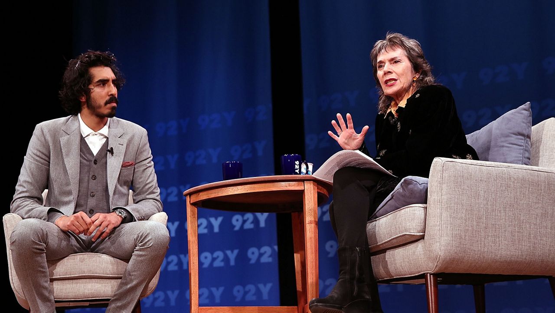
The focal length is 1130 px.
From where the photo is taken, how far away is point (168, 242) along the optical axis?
4742 mm

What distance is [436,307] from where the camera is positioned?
3842 mm

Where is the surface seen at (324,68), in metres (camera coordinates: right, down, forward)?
(0.30, -0.56, 7.24)

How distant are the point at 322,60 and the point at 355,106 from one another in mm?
436

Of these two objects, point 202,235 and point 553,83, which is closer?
point 553,83

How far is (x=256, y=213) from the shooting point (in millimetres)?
7383

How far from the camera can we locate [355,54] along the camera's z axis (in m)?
7.11

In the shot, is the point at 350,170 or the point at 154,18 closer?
the point at 350,170

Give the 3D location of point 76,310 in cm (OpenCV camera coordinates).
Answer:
(-145, 111, 817)

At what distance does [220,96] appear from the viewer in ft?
25.8

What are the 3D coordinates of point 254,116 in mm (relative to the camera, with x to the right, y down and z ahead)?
(-153, -267, 7586)

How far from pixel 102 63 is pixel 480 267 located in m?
2.71

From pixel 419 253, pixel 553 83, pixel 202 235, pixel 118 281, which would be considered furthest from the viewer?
pixel 202 235

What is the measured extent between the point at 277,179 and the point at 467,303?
1.84m

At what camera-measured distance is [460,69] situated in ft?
21.5

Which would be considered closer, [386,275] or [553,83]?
[386,275]

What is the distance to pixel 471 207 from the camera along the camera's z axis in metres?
3.88

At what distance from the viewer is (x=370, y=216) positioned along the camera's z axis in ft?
14.7

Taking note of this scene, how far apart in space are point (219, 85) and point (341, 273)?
4.03 metres

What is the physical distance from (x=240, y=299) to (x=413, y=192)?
3.33m

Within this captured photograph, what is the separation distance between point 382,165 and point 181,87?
3.80 m

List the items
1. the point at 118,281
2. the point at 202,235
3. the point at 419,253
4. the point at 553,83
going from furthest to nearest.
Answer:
1. the point at 202,235
2. the point at 553,83
3. the point at 118,281
4. the point at 419,253

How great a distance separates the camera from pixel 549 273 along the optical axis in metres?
4.11
